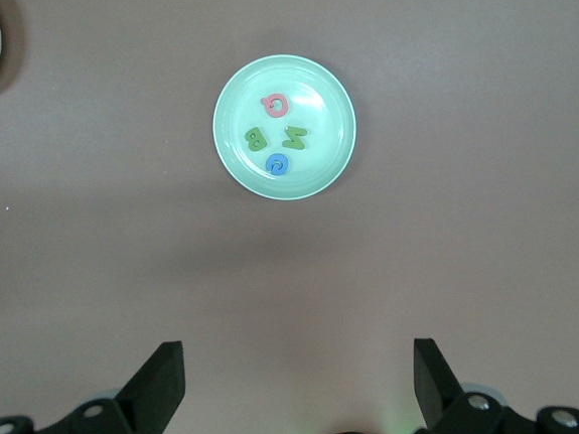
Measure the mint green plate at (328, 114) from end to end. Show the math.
Physical size ≈ 19.9 cm
Edges: (284, 54), (284, 199)
Apparent size = 199 - 54 = 145 px
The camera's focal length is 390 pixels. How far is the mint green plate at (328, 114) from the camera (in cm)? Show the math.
Distance = focal length × physical size / apparent size = 390 × 19.9 / 145 = 53.5 cm
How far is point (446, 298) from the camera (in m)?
0.62
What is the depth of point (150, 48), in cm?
54.2
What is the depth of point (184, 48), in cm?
54.1
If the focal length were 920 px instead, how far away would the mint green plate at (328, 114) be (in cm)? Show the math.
Distance = focal length × physical size / apparent size = 920 × 19.9 / 145 = 126.3 cm
